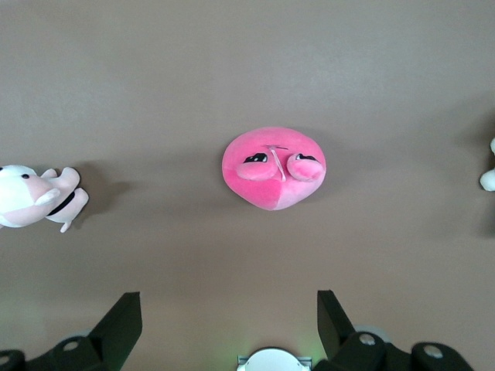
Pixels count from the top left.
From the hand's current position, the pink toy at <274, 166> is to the right.
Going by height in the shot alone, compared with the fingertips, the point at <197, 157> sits higher.
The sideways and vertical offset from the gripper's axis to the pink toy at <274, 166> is 4.9 cm right and 5.7 cm up.
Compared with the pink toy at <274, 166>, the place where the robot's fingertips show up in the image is lower.
